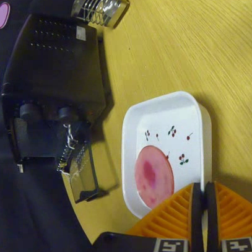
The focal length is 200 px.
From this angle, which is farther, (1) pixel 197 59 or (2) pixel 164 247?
(1) pixel 197 59

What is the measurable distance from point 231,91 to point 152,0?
247 mm

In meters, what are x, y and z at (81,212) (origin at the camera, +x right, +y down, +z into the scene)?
(-0.186, 0.344, 0.654)

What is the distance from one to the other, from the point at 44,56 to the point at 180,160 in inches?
11.80

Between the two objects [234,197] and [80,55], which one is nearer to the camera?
[234,197]

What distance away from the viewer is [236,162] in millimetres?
156

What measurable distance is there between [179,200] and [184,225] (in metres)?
0.030

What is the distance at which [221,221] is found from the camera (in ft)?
0.297

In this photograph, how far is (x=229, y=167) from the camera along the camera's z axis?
16.2cm

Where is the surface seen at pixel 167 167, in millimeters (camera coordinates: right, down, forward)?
(41, 51, 205)

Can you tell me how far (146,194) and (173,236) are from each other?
15.1cm

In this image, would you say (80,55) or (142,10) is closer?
(142,10)

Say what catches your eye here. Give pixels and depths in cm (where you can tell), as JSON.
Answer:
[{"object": "black toaster oven", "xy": [55, 76], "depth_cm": 32.1}, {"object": "white tray", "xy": [196, 110]}]

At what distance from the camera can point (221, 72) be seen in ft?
0.549

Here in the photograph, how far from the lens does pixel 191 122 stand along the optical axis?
0.601 feet

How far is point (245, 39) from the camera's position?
0.142 m

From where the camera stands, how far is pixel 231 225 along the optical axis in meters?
0.084

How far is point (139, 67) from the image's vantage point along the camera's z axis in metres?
0.293
